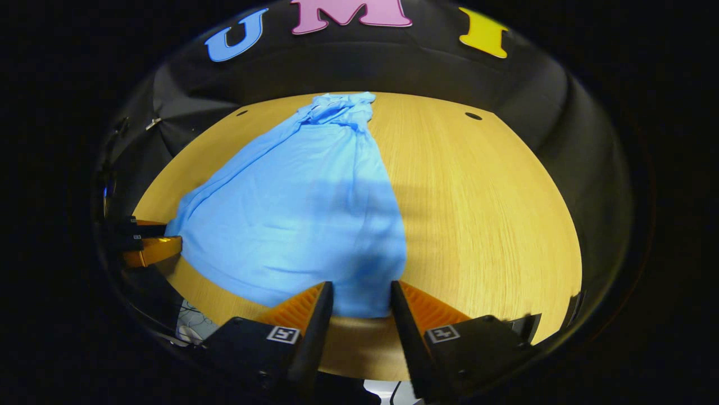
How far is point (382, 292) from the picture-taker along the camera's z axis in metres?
0.140

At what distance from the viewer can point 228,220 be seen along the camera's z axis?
18.6cm

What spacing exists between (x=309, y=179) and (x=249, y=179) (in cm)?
10.1

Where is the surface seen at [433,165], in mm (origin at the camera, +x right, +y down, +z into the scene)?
(109, -71, 244)

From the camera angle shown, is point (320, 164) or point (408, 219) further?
point (320, 164)

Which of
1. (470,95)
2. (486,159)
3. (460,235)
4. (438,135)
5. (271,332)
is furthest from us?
(470,95)

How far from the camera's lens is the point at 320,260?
0.525ft

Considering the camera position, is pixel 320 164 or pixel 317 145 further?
pixel 317 145

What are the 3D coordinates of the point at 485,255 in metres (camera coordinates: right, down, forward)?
(0.134, 0.058, 0.152)

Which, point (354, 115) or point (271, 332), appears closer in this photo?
point (271, 332)

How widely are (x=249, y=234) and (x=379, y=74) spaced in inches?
24.85

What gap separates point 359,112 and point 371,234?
32.9 centimetres

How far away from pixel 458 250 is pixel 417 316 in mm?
102

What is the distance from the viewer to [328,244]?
0.170 meters

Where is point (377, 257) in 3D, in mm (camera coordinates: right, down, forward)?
(16, 52, 161)

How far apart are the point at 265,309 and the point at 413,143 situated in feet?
1.101

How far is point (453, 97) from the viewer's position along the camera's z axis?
46.5 centimetres

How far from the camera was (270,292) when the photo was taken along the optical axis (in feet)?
0.449

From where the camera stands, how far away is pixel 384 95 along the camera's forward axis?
1.622 ft

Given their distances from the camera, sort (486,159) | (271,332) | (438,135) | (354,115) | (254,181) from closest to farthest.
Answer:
(271,332) → (254,181) → (486,159) → (438,135) → (354,115)

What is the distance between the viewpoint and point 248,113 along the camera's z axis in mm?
494

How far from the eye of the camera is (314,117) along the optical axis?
1.029 ft

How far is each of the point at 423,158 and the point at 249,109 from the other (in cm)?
71.6
